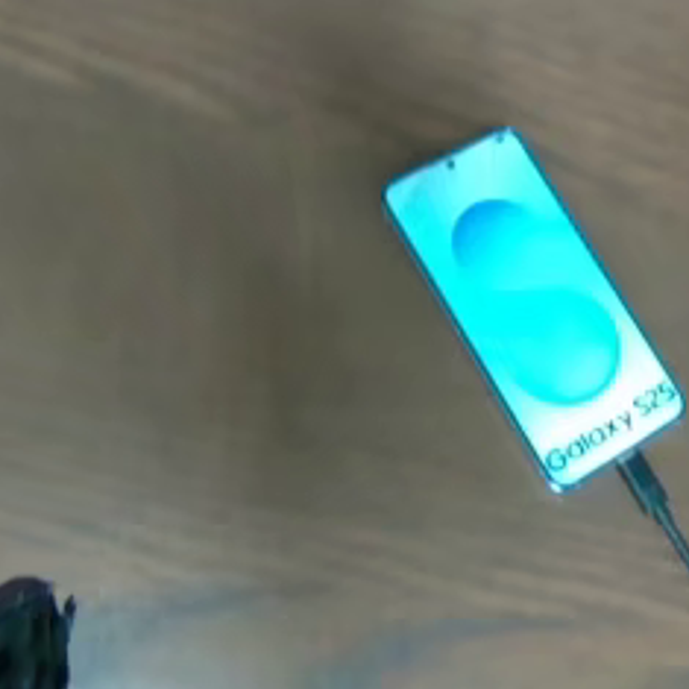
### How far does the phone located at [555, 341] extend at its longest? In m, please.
0.145 metres

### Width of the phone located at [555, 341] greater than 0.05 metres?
Yes

